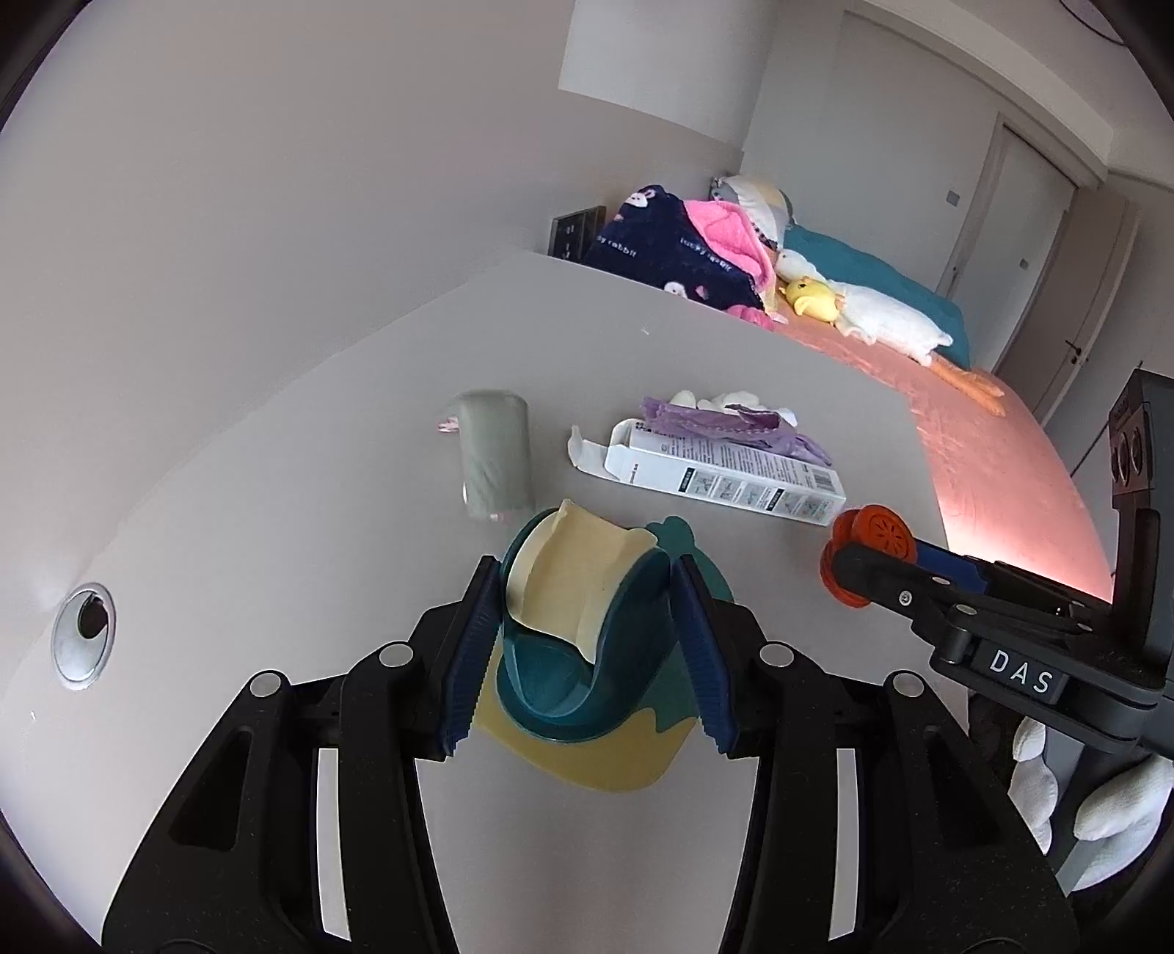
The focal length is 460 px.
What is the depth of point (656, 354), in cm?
37.6
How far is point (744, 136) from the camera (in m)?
2.044
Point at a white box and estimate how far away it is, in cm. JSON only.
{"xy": [719, 472], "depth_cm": 24.5}
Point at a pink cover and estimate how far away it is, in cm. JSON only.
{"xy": [723, 223], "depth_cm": 57.9}
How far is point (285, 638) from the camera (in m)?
0.155
